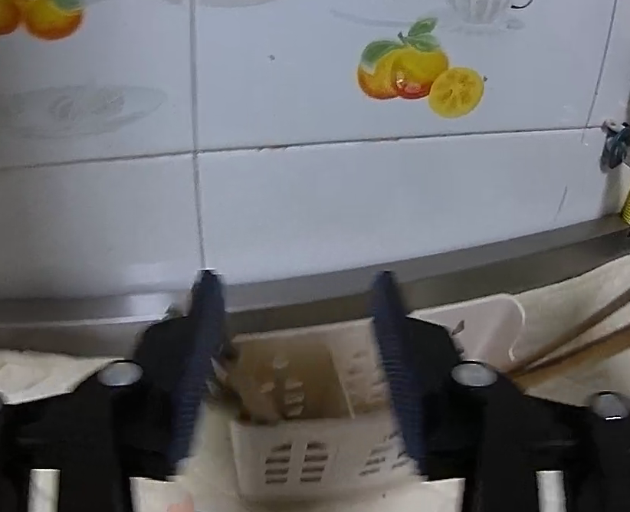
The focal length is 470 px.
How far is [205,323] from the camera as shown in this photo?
0.346ft

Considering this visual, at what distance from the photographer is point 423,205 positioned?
35.5 cm

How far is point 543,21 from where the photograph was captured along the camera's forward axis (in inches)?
11.15

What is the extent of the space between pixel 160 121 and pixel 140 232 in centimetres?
8.1

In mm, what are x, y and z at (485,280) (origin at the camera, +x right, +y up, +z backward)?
(149, -26, -398)

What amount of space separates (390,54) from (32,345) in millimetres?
317

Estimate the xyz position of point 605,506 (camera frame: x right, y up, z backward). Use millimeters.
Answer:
(45, -42, -57)

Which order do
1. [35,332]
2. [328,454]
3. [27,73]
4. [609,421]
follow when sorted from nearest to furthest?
[609,421]
[27,73]
[328,454]
[35,332]

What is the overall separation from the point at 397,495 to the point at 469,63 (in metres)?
0.322

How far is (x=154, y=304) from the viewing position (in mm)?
323

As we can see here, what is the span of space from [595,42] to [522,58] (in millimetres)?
85

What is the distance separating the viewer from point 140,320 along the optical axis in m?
0.310

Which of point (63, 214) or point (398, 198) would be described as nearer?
point (63, 214)

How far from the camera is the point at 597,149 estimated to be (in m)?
0.384

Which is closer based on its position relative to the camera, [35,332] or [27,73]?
[27,73]

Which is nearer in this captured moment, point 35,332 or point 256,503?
point 35,332

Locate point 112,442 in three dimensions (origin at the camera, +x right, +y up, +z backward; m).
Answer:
(-0.032, -0.032, -0.069)

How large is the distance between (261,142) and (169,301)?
13.3 centimetres

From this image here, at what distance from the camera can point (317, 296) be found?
350 mm

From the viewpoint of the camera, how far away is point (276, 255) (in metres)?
0.343

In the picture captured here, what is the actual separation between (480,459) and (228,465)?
316 mm

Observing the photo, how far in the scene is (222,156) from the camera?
281 mm

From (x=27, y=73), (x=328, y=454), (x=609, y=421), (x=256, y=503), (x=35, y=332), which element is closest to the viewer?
(x=609, y=421)
